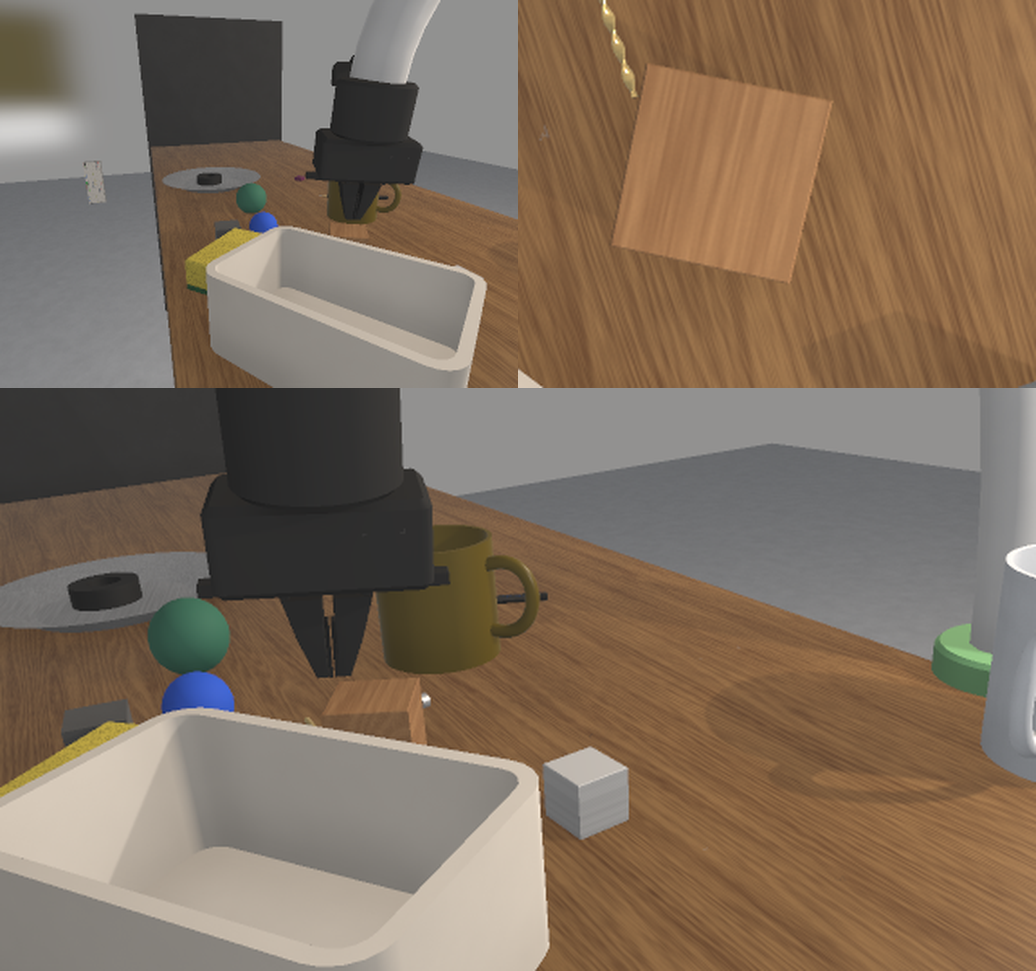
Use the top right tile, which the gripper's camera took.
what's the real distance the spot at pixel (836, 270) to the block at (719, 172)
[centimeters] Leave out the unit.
6.8
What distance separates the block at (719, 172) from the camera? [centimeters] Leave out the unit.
17.1
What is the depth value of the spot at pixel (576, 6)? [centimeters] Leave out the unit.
21.0
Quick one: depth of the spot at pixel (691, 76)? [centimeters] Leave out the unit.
16.9
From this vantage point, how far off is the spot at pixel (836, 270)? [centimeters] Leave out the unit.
22.2
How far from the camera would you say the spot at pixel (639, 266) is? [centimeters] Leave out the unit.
21.5
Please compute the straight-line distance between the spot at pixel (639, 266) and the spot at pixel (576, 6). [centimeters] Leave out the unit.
8.3
